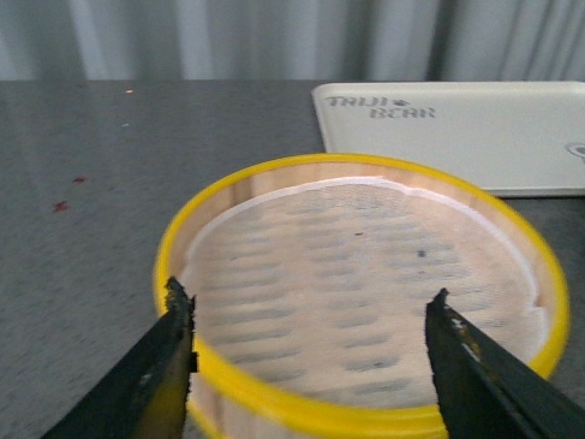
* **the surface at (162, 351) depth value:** 79 mm
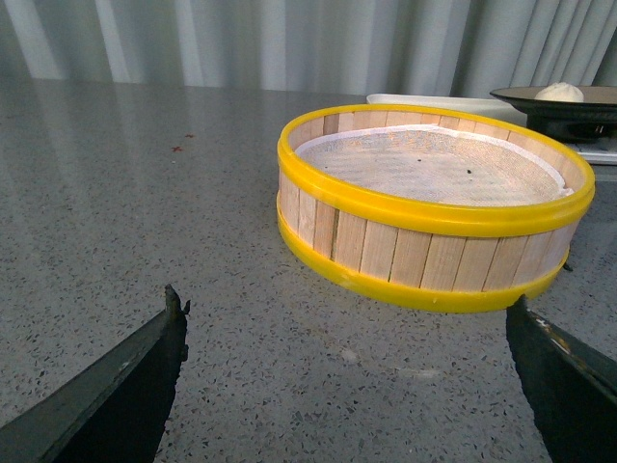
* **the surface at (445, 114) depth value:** 367 mm
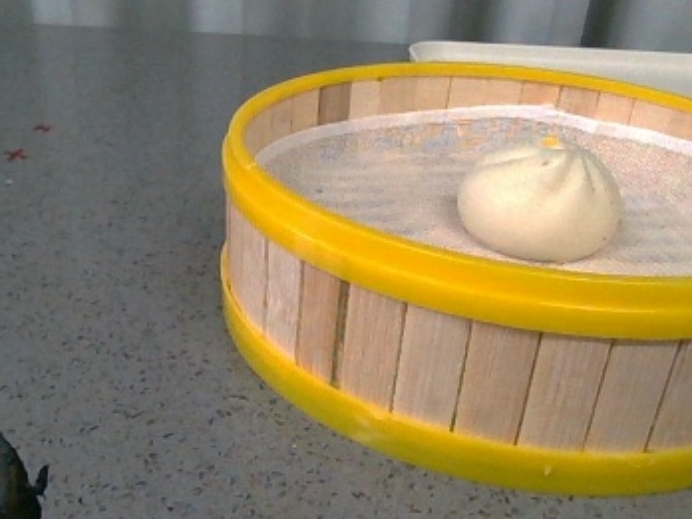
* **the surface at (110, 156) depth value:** 433 mm
